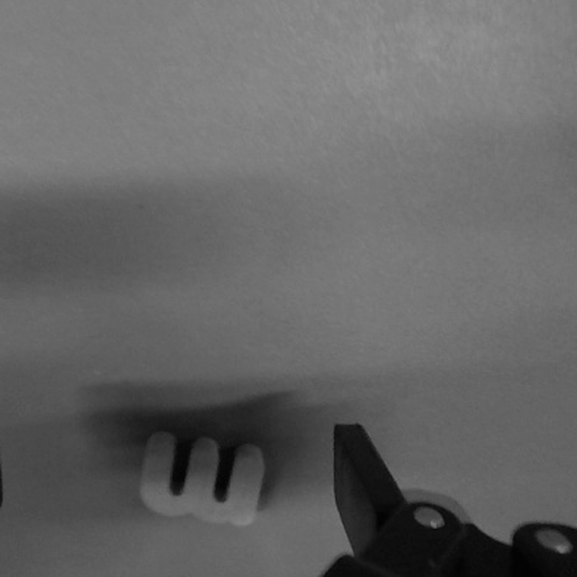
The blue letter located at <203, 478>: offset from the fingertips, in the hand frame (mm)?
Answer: right 11 millimetres, down 16 millimetres, forward 4 millimetres
